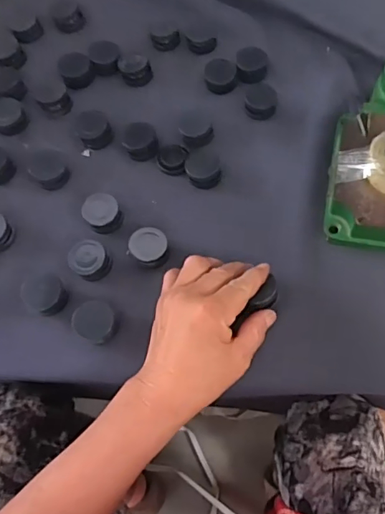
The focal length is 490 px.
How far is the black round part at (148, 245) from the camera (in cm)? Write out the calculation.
Opposite edges: (127, 247), (168, 247)
Actual size ~ 3.6 cm
Size in pixels = 168 - 127 = 41 px
Depth = focal length * actual size / size in pixels = 490 * 3.6 / 41 = 43.0 cm
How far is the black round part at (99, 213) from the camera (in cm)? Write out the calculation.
Opposite edges: (81, 213), (122, 213)
Actual size ~ 3.8 cm
Size in pixels = 122 - 81 = 41 px
Depth = focal length * actual size / size in pixels = 490 * 3.8 / 41 = 45.4 cm
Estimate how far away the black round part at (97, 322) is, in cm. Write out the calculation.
Opposite edges: (71, 322), (117, 322)
Actual size ~ 3.8 cm
Size in pixels = 117 - 71 = 46 px
Depth = focal length * actual size / size in pixels = 490 * 3.8 / 46 = 40.5 cm
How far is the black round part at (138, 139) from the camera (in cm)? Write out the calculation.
Opposite edges: (140, 122), (140, 161)
Actual size ~ 4.0 cm
Size in pixels = 161 - 122 = 39 px
Depth = focal length * actual size / size in pixels = 490 * 4.0 / 39 = 50.3 cm
